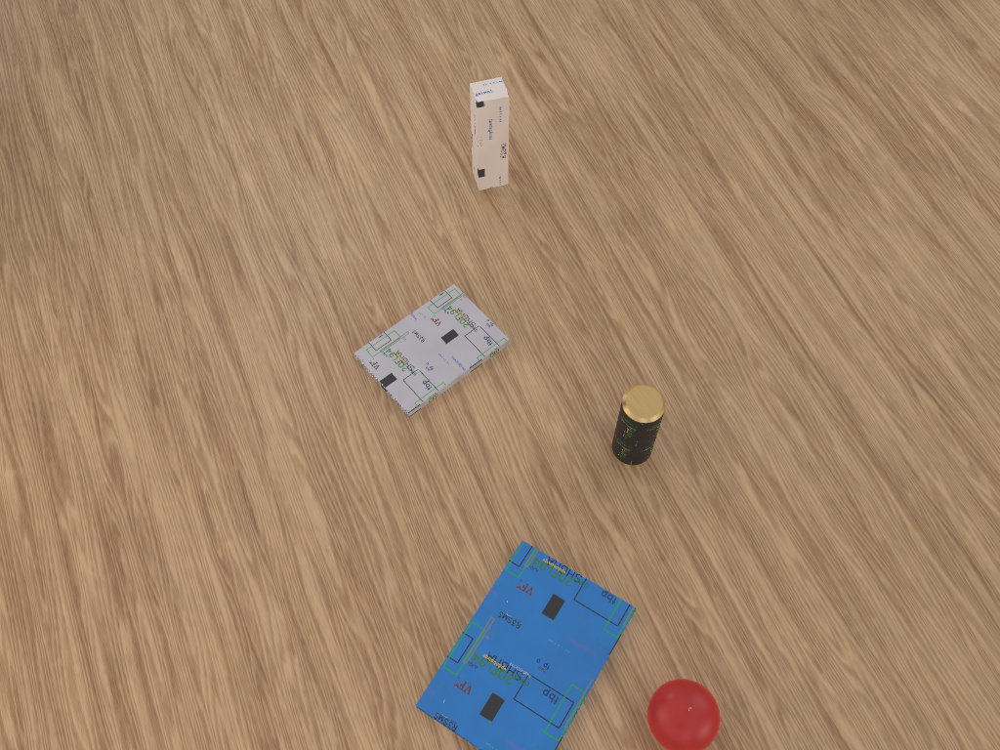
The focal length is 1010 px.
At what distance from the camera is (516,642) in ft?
3.962

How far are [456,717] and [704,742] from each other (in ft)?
0.919

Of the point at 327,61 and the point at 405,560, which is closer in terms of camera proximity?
the point at 405,560

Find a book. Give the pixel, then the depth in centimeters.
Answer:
(432, 350), 140.2 centimeters

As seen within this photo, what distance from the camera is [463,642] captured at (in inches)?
47.53

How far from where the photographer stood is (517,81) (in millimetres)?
1666

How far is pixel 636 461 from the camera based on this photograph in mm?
1316

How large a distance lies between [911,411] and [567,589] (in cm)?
53.7

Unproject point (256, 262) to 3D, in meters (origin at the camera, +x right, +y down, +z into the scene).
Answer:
(-0.359, -0.166, 1.489)

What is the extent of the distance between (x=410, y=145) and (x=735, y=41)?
587 mm

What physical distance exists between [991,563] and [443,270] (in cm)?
82.9

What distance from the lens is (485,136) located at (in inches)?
57.20

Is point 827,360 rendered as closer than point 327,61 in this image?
Yes

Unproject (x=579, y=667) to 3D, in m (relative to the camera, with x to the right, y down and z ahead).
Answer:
(0.094, 0.345, 1.193)

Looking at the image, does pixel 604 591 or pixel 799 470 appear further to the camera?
pixel 799 470

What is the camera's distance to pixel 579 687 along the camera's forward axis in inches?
46.54

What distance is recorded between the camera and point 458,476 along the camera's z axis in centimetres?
132.4

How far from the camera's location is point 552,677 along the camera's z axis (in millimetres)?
1188
